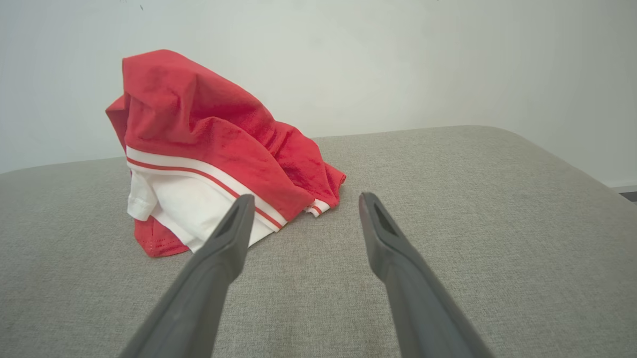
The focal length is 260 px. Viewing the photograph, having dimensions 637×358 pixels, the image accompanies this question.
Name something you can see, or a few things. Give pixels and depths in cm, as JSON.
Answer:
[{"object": "garment", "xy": [202, 136], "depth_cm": 22.6}]

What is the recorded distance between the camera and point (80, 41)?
538mm

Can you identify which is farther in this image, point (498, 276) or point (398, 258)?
point (498, 276)

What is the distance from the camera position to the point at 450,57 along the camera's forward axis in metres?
0.55

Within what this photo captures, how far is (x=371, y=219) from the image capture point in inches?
3.68

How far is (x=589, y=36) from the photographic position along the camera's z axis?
525 mm

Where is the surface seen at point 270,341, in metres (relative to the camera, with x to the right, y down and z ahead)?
(-0.032, 0.108, 0.167)

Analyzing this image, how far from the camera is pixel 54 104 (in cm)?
59.5

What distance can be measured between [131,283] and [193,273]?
0.640ft

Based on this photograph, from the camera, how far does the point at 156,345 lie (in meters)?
0.05

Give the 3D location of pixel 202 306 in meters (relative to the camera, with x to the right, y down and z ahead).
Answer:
(-0.029, 0.032, 0.065)

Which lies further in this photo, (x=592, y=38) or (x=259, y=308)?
(x=592, y=38)

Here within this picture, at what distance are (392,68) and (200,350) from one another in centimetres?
60.3

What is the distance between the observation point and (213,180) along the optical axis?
23.1cm

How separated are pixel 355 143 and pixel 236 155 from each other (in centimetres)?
23.5

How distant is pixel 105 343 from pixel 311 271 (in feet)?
0.51

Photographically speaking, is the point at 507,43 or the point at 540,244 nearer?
the point at 540,244

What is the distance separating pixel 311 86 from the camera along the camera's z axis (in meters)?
0.58
